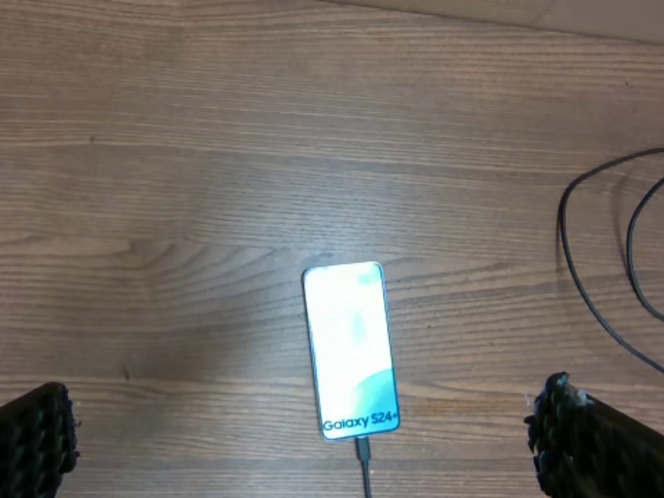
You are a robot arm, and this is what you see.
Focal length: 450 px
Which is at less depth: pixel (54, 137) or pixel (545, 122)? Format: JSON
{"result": "pixel (54, 137)"}

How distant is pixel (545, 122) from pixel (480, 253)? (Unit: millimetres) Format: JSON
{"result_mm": 163}

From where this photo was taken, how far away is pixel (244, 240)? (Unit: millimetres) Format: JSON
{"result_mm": 416}

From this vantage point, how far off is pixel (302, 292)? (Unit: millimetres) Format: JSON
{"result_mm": 423}

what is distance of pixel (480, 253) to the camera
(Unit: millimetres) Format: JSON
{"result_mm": 467}

